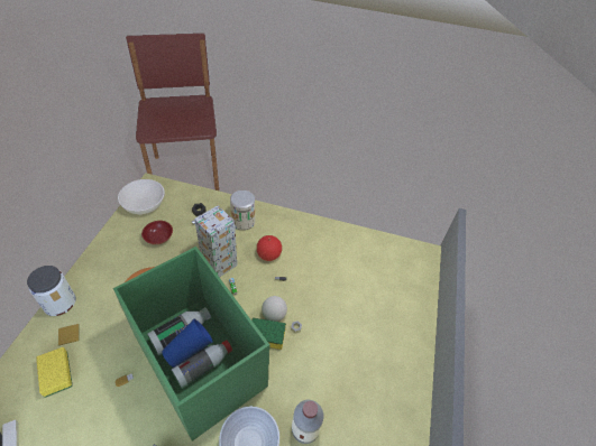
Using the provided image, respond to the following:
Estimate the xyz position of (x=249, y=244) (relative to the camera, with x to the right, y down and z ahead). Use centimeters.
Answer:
(-14.7, 6.7, 130.5)

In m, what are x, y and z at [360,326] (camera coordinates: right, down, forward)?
(0.164, 0.274, 1.153)

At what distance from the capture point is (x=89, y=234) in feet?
8.052

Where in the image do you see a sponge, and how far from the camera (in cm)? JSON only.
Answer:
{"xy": [54, 372], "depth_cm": 99.1}

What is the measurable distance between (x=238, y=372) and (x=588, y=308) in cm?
224.2

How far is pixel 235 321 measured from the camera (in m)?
0.994

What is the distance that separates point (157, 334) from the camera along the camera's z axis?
1.032 meters

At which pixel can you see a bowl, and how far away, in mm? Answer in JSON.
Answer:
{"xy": [249, 438], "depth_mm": 955}

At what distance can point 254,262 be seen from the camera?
1263mm

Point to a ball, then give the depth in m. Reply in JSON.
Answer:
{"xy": [274, 308], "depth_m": 1.099}

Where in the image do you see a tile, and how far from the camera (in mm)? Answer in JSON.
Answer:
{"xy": [69, 334], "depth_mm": 1080}

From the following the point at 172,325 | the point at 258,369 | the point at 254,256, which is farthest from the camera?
the point at 254,256

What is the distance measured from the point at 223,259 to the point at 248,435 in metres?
0.435

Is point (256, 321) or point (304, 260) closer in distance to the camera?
point (256, 321)

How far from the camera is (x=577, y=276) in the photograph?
2492 mm

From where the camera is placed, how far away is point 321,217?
4.577 ft

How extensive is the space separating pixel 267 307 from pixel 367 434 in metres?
0.365

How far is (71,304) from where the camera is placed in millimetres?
1117

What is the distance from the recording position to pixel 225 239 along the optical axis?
3.687 ft

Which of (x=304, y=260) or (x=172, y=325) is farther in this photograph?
(x=304, y=260)

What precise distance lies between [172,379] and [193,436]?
147mm
